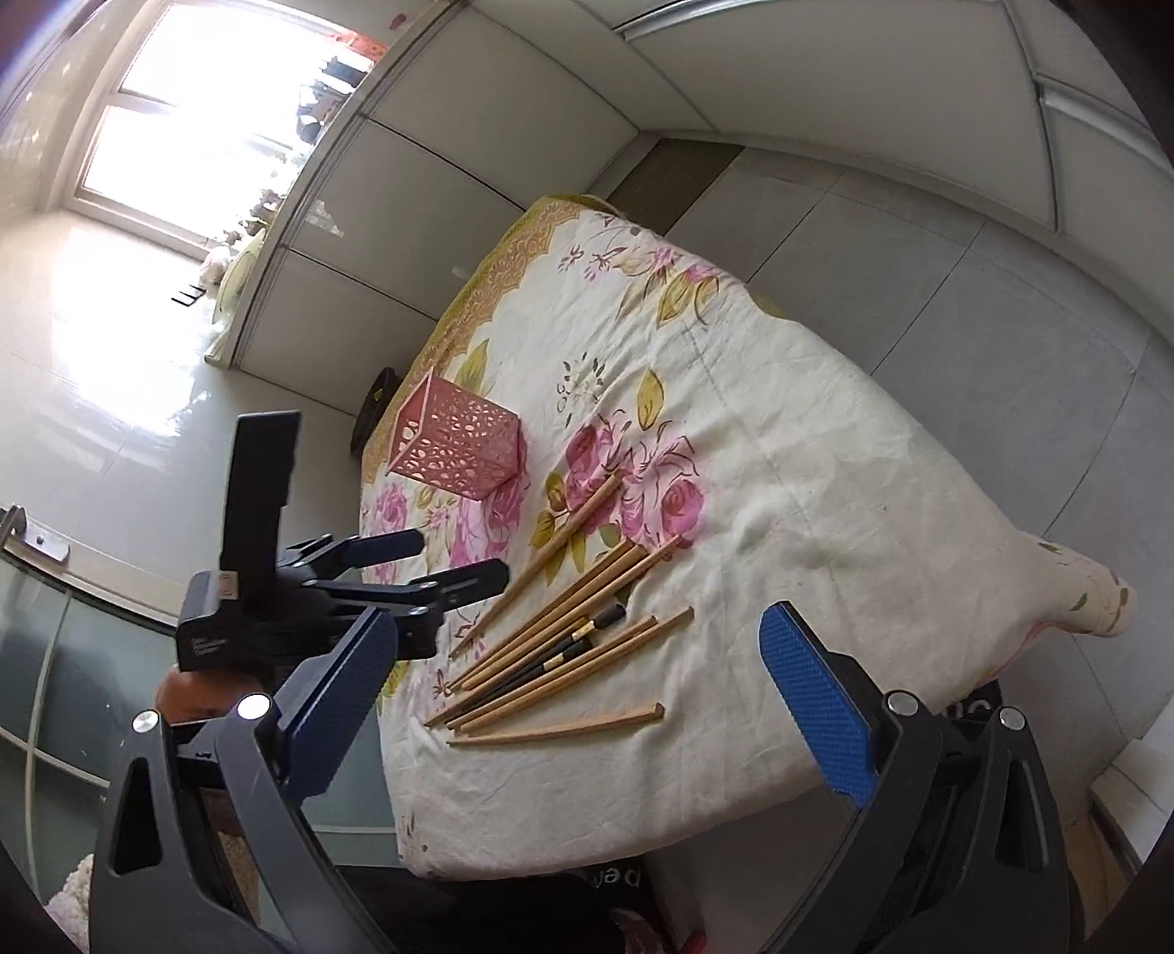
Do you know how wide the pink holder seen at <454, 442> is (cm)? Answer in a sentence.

The pink holder seen at <454, 442> is roughly 9.3 cm across.

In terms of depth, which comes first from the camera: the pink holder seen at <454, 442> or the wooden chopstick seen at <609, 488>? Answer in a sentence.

Measured from the camera, the closer of the pink holder seen at <454, 442> and the wooden chopstick seen at <609, 488> is the wooden chopstick.

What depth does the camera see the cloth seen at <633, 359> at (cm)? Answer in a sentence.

Along the camera's viewing axis, the cloth seen at <633, 359> is 33.2 cm out.

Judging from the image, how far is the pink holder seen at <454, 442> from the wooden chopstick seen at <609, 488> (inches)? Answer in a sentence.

The straight-line distance between the pink holder seen at <454, 442> and the wooden chopstick seen at <609, 488> is 5.7 in.

